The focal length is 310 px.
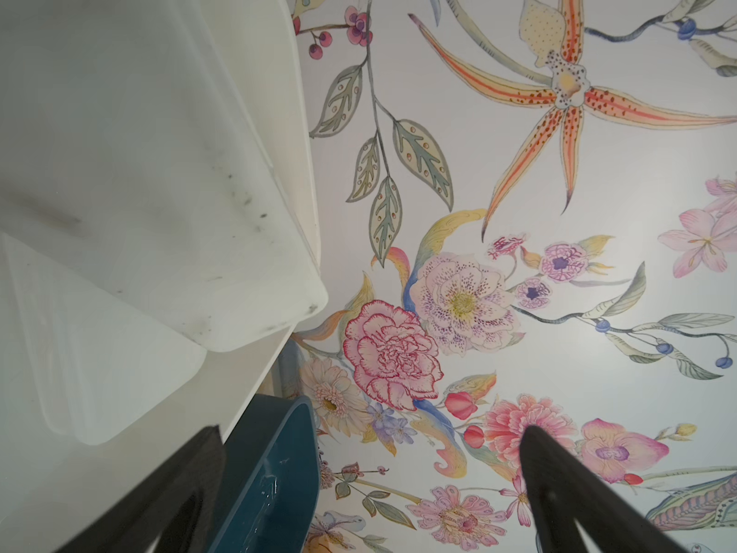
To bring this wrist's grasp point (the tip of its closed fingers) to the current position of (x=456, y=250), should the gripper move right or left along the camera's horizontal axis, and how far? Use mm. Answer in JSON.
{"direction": "right", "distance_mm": 88}

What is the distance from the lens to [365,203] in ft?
1.054

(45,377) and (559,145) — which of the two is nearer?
(45,377)

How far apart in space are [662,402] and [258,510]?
19.34 inches

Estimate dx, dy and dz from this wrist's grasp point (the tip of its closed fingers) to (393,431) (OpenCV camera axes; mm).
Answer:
(35, 162, 358)

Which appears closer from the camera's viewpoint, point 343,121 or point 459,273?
point 343,121

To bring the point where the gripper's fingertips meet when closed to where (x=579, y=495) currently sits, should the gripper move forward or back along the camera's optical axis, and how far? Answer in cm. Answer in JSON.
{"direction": "back", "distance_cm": 2.6}

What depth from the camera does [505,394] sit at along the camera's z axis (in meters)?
0.370

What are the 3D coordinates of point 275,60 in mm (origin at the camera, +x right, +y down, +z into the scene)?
(-67, -145, 220)

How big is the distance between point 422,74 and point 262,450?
13.09 inches

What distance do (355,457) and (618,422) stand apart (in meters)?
0.362

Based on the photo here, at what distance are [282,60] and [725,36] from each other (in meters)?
0.299

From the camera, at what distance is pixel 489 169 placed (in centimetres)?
27.3

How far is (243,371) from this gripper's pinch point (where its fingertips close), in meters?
0.178

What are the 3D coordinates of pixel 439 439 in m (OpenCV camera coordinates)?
(0.099, 0.211, 0.435)

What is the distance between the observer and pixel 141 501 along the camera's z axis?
2.66 inches

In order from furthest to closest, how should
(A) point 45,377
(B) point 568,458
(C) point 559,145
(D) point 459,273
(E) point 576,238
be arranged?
1. (D) point 459,273
2. (E) point 576,238
3. (C) point 559,145
4. (A) point 45,377
5. (B) point 568,458

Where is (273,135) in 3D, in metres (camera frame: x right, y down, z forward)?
(-0.077, -0.107, 0.250)

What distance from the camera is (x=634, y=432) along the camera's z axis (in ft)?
1.118

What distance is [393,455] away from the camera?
47.9 centimetres

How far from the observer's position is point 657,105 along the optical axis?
0.729ft

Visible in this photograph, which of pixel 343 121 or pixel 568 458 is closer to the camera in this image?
pixel 568 458

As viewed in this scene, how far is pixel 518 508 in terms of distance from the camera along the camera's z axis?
0.447 m

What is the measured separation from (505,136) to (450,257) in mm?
115

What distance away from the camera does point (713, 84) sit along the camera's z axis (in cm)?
20.9

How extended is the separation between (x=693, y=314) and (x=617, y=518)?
12.64 inches

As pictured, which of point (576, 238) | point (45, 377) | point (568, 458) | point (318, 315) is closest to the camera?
point (568, 458)
